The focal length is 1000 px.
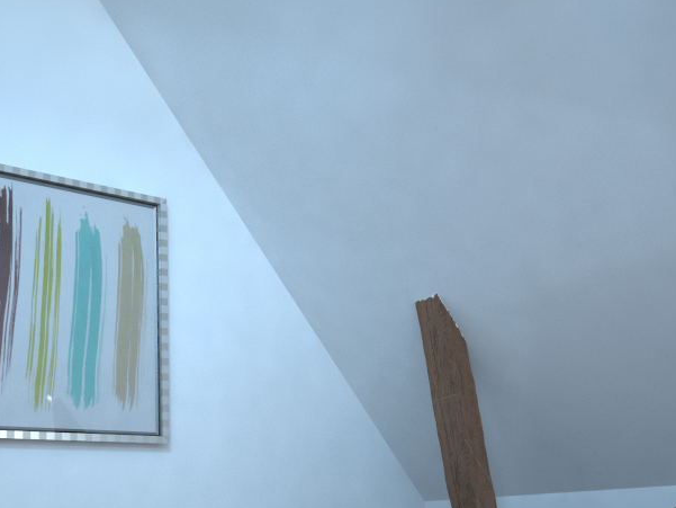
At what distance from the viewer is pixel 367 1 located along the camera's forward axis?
4.07 meters

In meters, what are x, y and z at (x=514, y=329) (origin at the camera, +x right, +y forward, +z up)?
(0.80, 4.57, -0.34)

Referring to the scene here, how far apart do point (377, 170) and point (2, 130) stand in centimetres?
167

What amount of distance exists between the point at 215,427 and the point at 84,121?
158 cm

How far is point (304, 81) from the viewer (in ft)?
14.7

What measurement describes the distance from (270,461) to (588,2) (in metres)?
2.64

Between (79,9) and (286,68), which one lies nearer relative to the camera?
(286,68)

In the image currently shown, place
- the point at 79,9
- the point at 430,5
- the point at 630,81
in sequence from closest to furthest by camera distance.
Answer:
the point at 630,81, the point at 430,5, the point at 79,9

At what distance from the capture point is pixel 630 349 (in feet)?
14.0

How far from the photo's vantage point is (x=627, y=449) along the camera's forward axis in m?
4.58

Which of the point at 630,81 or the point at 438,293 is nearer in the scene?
the point at 630,81

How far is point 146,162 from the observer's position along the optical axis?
16.0 feet

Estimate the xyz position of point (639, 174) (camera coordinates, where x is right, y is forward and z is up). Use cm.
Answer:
(112, 382, 30)

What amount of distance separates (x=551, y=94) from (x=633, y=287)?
0.87 metres

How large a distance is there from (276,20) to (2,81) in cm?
125

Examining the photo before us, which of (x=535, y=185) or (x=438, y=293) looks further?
(x=438, y=293)

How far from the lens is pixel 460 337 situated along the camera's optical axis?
187 inches

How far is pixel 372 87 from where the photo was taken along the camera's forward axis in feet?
14.0

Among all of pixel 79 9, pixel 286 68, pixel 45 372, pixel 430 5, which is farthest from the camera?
pixel 79 9

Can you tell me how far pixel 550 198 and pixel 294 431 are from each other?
1859 millimetres

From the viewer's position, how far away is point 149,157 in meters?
4.88

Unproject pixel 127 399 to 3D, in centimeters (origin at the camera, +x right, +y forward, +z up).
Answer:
(-95, 444, -66)

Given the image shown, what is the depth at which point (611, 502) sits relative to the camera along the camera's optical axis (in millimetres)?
4756
